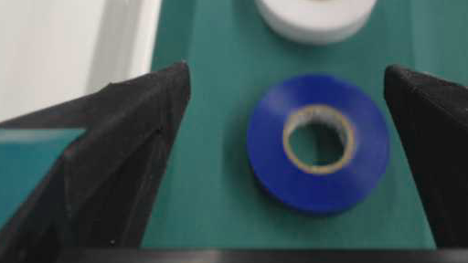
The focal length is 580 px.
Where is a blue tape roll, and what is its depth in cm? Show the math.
Position in the image: (331, 188)
Edge pixels: (251, 117), (384, 171)
Apparent size = sqrt((384 - 251)^2 + (171 - 117)^2) = 144 px
True size: about 7.3 cm
Depth = focal length * true size / apparent size = 580 * 7.3 / 144 = 29.4 cm
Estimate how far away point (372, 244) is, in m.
0.295
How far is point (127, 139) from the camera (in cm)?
12.0
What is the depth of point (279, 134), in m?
0.301
